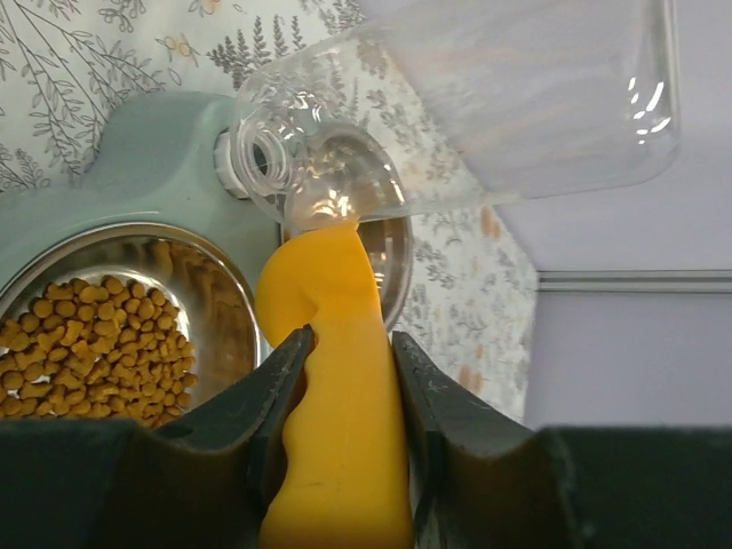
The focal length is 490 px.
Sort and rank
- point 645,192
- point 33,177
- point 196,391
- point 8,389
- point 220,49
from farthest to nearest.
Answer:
point 645,192 → point 220,49 → point 196,391 → point 33,177 → point 8,389

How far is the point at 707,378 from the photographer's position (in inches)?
26.91

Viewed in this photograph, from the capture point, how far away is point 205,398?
9.01 inches

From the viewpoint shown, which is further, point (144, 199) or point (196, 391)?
point (196, 391)

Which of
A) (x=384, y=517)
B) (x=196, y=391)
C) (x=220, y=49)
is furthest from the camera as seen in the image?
(x=220, y=49)

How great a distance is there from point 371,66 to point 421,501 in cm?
39.6

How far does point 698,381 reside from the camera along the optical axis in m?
0.688

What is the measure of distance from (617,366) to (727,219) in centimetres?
26.9

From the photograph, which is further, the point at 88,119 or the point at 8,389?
the point at 88,119

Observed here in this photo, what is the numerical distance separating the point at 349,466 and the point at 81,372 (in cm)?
15.2

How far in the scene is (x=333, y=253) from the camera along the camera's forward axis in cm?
18.1

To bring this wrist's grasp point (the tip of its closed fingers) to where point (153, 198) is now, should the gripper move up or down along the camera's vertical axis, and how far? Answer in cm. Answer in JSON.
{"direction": "up", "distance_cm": 4.9}

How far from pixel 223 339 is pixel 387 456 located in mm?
159

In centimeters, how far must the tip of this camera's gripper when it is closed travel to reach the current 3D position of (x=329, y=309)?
1.2

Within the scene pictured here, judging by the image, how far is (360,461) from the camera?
0.082 metres

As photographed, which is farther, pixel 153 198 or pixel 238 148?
pixel 238 148

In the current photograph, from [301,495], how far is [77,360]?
152mm

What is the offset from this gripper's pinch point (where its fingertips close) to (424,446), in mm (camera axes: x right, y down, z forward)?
(13, 5, -77)

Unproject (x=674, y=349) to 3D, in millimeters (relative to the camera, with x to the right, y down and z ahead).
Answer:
(449, 109, 717)

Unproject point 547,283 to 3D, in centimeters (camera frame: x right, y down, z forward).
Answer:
(30.5, 1.5, 83.3)

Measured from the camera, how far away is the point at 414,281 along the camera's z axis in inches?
18.54

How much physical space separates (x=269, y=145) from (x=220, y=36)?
104mm

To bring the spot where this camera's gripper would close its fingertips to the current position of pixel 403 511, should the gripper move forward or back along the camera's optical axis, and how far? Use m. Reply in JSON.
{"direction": "back", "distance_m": 0.074}

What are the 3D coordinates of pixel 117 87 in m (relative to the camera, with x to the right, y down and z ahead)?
(-0.117, -0.088, 0.228)

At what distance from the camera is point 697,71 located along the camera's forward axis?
0.396 meters

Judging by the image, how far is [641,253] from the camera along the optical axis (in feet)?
2.300

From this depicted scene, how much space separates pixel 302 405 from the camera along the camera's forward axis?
0.097 m
